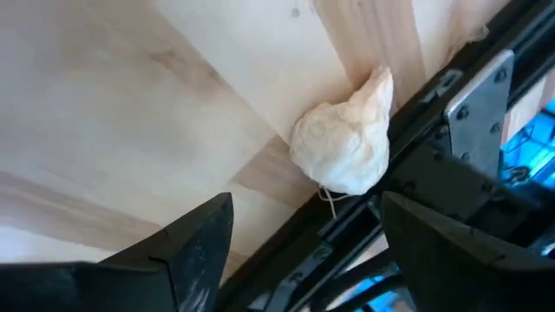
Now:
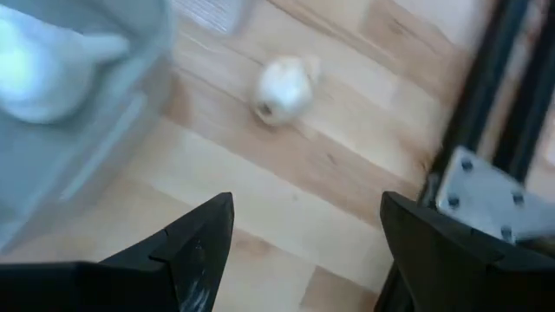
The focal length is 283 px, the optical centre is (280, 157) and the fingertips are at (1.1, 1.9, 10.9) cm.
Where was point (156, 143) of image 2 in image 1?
out of view
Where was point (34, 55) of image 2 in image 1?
out of view
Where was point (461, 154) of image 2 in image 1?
[503, 61]
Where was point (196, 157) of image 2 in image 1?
out of view
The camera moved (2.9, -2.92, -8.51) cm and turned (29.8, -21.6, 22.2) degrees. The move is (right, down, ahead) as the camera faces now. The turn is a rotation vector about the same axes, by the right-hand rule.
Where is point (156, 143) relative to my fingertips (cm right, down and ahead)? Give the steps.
Same point in image 1: out of view, so can't triangulate
Depth by eye: about 17.7 cm
Right of the camera = (x - centre x) * depth / focal length = (156 - 280) * 17.7 / 283 = -7.8 cm
Down from the camera = (y - centre y) * depth / focal length = (143 - 157) * 17.7 / 283 = -0.9 cm
From the fingertips = (right, down, depth) - fingertips = (-7.8, -0.9, 17.7) - (1.1, 1.9, 10.9) = (-8.9, -2.8, 6.8) cm
If I closed now, would that point be between the fingertips? no
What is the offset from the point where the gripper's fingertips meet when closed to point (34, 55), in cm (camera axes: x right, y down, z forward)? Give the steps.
Same point in image 1: out of view, so can't triangulate
Depth by eye: about 12.8 cm
Right of the camera: about -11.3 cm
Down from the camera: about -4.7 cm
From the fingertips = (right, down, depth) - fingertips = (-11.3, -4.7, 12.8) - (1.1, 1.9, 10.9) = (-12.4, -6.6, 1.9) cm
If I closed now, would that point be between the fingertips? no
